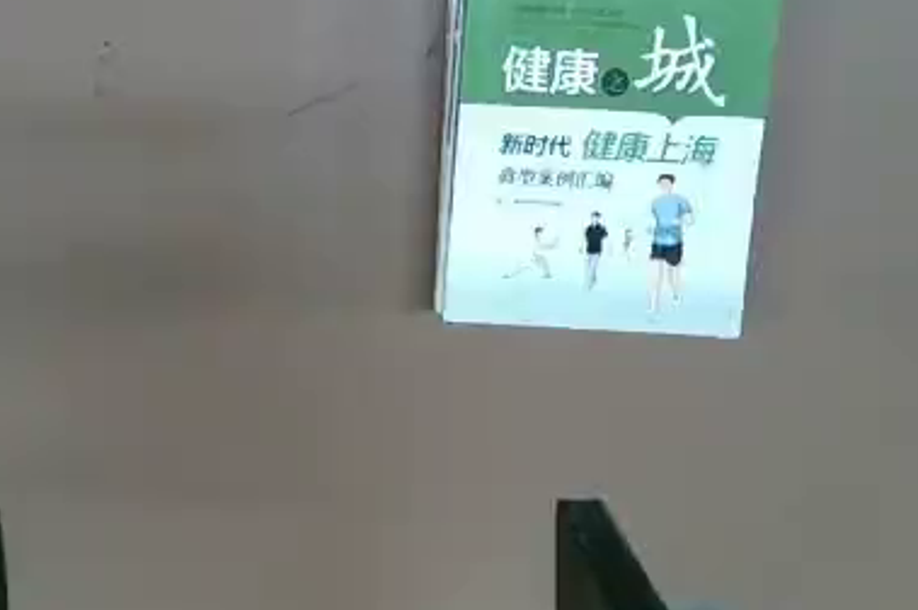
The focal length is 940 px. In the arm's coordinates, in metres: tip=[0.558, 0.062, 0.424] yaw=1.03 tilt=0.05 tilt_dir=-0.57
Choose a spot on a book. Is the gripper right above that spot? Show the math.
Book: pixel (609, 22)
Where the gripper would land: (328, 155)
Error right in the picture ≈ 0.154 m
Error up in the picture ≈ 0.077 m
Picture right, in the arm's axes = (cos(yaw), sin(yaw)) = (cos(1.03), sin(1.03)) = (0.515, 0.857)
Picture up, in the arm's axes = (-sin(yaw), cos(yaw)) = (-0.857, 0.515)
Move = error right · picture right + error up · picture up = 0.154 · (0.515, 0.857) + 0.077 · (-0.857, 0.515) = (0.013, 0.172) m
New position = tip + move = (0.558, 0.062) + (0.013, 0.172) = (0.571, 0.234) m
Length of the move = √(0.013² + 0.172²) = 0.172 m
Lined up (within 0.02 m)? 0.172 ≥ 0.02, so no
